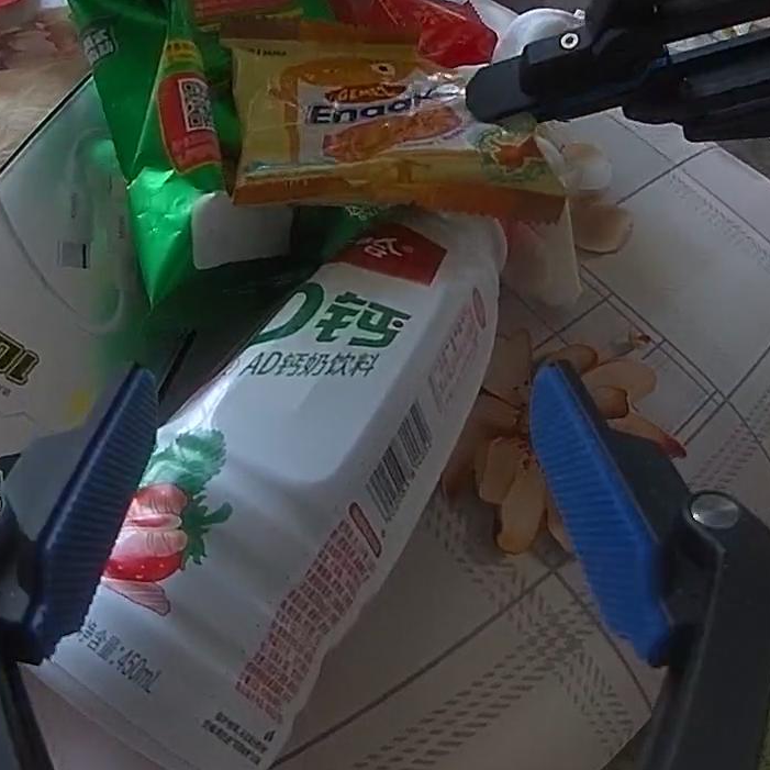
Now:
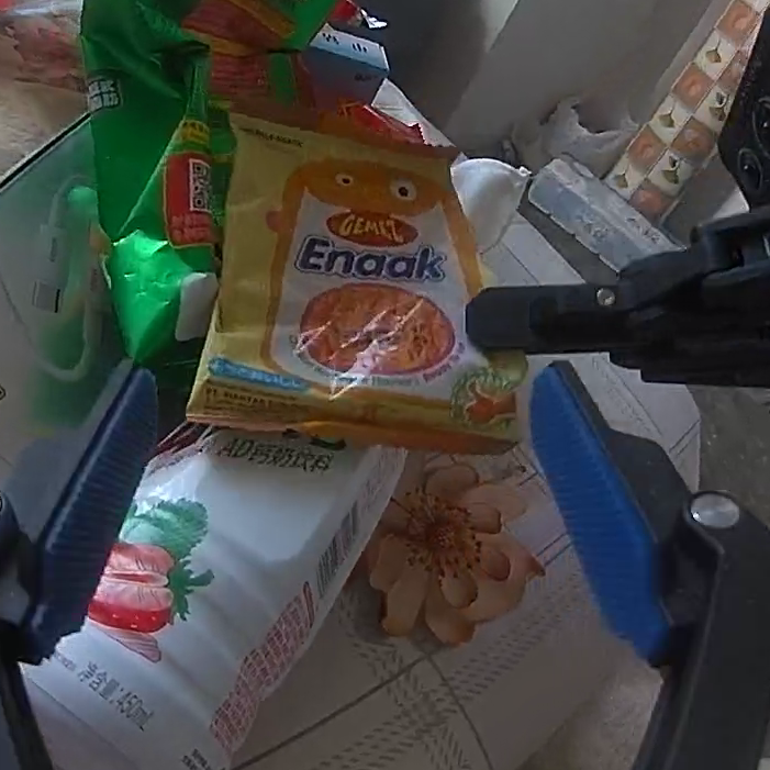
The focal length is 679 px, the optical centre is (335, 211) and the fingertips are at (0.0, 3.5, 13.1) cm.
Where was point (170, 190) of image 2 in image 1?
[166, 116]
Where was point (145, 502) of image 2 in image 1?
[166, 440]
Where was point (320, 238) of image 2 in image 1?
[322, 105]
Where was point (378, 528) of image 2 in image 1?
[470, 431]
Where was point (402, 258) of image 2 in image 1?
[399, 101]
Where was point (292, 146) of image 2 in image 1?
[276, 54]
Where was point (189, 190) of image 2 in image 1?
[183, 111]
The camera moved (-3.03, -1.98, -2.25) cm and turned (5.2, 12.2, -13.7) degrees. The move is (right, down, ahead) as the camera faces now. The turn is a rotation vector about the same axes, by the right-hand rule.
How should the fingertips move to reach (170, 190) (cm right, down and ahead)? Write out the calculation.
Same point in image 1: (166, 116)
Lens distortion: small
Without the rotation = (166, 116) rotated by (-5.2, -12.2, 13.7) degrees = (28, 115)
Parallax in x = 28 − 170 = -142 px
Pixels from centre = 28 − 335 = -307 px
Depth = (focal length × move right − pixels from centre × move ahead) ÷ parallax = (679 × (-3.03) − (-307) × (-2.25)) ÷ (-142) = (-2057.37 − 690.75) ÷ (-142) = -2748.12 ÷ (-142) = 19.4 cm
Right of the camera = (x − centre x) × depth ÷ focal length = (170 − 335) × 19.4 ÷ 679 = -4.7 cm
Down from the camera = (y − centre y) × depth ÷ focal length = (190 − 211) × 19.4 ÷ 679 = -0.6 cm
Offset = (right, down, depth) − fingertips = (-4.7, -0.6, 19.4) − (0.0, 3.5, 13.1) = (-4.7, -4.1, 6.3) cm
Between the fingers? no
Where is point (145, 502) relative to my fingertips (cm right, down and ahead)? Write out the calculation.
Same point in image 1: (166, 440)
Lens distortion: noticeable, but triangulation still works here
Without the rotation = (166, 440) rotated by (-5.2, -12.2, 13.7) degrees = (-73, 464)
Parallax in x = -73 − 145 = -218 px
Pixels from centre = -73 − 335 = -408 px
Depth = (focal length × move right − pixels from centre × move ahead) ÷ parallax = (679 × (-3.03) − (-408) × (-2.25)) ÷ (-218) = (-2057.37 − 918) ÷ (-218) = -2975.37 ÷ (-218) = 13.6 cm
Right of the camera ≈ -4.2 cm
Down from the camera ≈ 6.5 cm
Offset = (right, down, depth) − fingertips = (-4.2, 6.5, 13.6) − (0.0, 3.5, 13.1) = (-4.2, 3.0, 0.5) cm
Between the fingers? no
